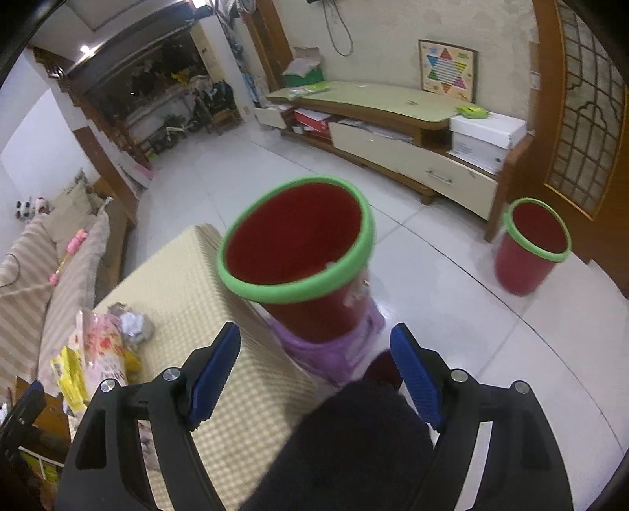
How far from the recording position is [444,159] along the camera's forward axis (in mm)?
733

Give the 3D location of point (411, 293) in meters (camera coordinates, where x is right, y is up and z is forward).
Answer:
(0.318, -0.094, 0.744)

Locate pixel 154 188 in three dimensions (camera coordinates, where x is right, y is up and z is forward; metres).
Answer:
(-1.759, 0.840, 2.146)

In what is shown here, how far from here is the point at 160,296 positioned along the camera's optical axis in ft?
1.261

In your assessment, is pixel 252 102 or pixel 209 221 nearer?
pixel 209 221

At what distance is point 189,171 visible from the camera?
2048mm

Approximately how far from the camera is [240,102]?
242.1cm

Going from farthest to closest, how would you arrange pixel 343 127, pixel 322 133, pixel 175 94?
pixel 175 94 → pixel 322 133 → pixel 343 127

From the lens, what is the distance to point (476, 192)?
68.9 centimetres

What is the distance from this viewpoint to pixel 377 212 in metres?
1.008

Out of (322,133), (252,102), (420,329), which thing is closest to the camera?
(420,329)

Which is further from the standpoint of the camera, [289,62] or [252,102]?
[252,102]

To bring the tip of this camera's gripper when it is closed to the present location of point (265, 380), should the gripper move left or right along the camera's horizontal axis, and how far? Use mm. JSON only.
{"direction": "left", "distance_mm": 59}

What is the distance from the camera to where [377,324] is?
64.7cm

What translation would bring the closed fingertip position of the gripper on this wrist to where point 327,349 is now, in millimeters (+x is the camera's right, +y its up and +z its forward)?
(26, -144, 367)

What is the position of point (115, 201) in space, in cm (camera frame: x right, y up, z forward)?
(-158.8, 51.2, 139.7)

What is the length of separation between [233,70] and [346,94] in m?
2.126

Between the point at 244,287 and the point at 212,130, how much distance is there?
3419mm

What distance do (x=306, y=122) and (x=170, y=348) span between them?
1.435 m

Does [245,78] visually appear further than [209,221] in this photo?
Yes

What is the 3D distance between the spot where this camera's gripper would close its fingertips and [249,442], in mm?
189

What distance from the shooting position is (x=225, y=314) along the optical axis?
32.5 cm

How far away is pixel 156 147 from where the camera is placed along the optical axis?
3.253 meters

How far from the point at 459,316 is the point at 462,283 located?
0.121 meters

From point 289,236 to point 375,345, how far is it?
426 mm

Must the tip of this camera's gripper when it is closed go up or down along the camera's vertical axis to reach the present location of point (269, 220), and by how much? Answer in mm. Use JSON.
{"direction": "up", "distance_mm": 115}

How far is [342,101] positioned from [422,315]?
1.012 m
